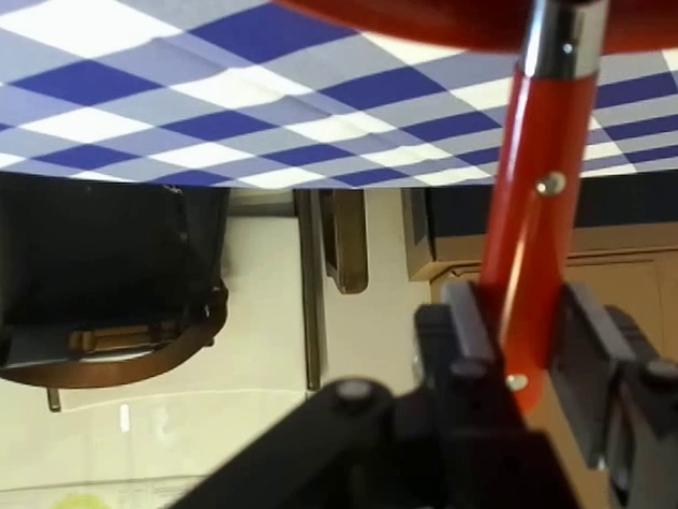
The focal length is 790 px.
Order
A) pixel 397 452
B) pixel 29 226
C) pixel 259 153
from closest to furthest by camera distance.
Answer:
pixel 397 452 → pixel 259 153 → pixel 29 226

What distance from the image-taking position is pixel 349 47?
0.29 meters

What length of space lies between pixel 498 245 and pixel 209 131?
0.27 metres

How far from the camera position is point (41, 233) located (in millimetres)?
1017

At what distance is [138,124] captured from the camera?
37.4 cm

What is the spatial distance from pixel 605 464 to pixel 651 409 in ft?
0.06

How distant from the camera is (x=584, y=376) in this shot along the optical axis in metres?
0.14

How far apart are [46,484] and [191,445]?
632mm

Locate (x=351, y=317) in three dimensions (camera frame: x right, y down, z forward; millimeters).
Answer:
(22, 110, 1385)

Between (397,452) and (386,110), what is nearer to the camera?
(397,452)

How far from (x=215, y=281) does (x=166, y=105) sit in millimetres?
910

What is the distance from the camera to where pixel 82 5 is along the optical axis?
0.24 meters

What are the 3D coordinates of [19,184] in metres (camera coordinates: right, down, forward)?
(-0.392, -0.087, 0.984)

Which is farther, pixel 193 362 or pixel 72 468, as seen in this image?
pixel 72 468

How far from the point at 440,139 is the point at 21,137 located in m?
0.21

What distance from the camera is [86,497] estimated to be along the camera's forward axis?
10.871 feet

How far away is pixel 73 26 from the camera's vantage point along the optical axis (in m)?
0.26

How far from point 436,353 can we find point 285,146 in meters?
0.31

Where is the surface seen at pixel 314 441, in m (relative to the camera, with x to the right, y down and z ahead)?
(-0.003, 0.025, 0.108)

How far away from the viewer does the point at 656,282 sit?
3.479 ft

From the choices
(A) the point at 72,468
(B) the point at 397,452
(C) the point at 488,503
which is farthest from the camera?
(A) the point at 72,468

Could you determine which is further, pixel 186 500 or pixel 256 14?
pixel 256 14

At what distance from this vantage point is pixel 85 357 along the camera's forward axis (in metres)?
1.06
